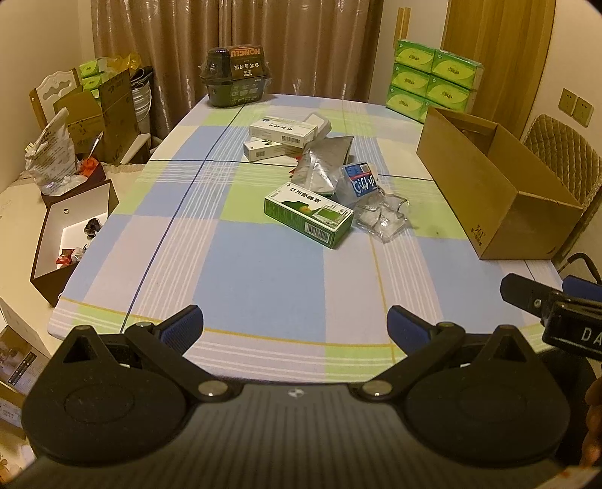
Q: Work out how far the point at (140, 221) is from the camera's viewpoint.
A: About 38.4 cm from the camera.
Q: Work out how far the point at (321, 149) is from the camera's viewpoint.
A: About 46.7 cm from the camera.
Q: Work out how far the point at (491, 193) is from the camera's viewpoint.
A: About 33.6 cm from the camera.
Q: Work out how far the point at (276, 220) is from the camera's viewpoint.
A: About 40.3 cm from the camera.
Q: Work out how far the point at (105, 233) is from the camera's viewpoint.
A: About 36.2 cm from the camera.
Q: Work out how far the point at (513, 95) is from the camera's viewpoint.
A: About 74.5 cm from the camera.
